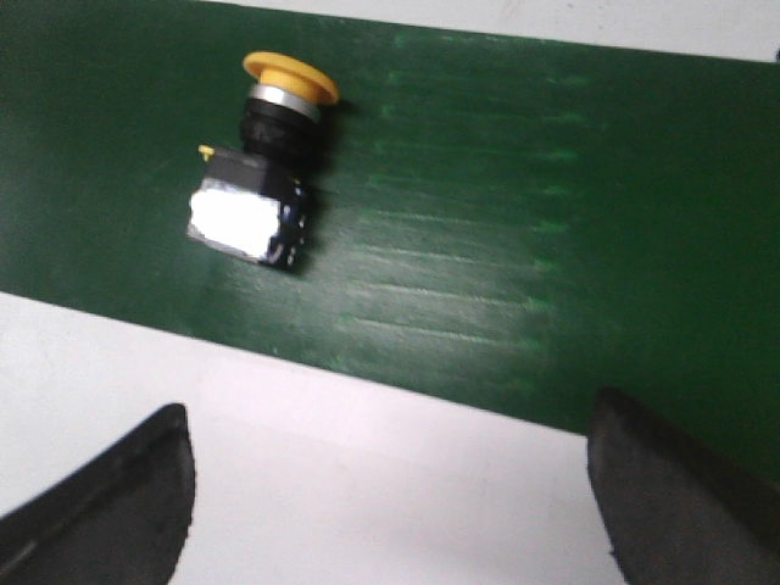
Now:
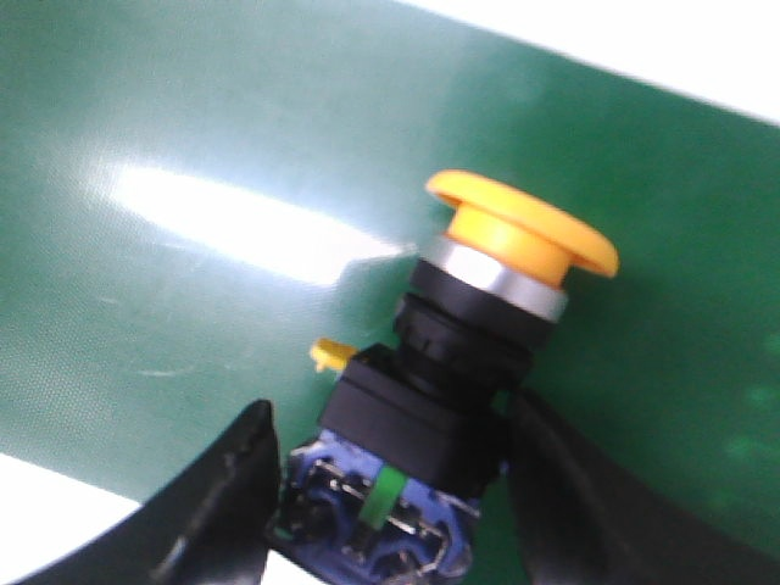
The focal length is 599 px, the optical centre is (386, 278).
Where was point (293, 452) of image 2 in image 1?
moved
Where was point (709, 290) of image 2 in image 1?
[660, 172]
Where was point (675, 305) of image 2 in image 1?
[637, 185]
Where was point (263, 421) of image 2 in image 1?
on the gripper
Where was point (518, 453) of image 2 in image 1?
on the gripper
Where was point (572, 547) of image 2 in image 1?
on the gripper
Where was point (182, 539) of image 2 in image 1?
on the gripper
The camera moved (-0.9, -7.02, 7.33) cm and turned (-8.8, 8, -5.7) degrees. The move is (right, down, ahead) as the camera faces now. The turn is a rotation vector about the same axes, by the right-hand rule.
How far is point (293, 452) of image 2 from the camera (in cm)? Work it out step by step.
In image 1: it moved, so can't triangulate
Depth ≈ 10.7 cm
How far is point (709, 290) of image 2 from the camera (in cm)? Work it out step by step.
In image 1: (660, 172)
Lens distortion: small
Corrected for the turn = (660, 172) rotated by (8.8, -8, 5.7) degrees = (585, 106)
Disparity in y = 106 − 290 = -184 px
Pixels from centre = 106 − 278 = -172 px
Depth = (focal length × move down − pixels from centre × move ahead) ÷ disparity = (599 × (-7.02) − (-172) × 7.33) ÷ (-184) = (-4204.98 − (-1260.76)) ÷ (-184) = -2944.22 ÷ (-184) = 16.0 cm
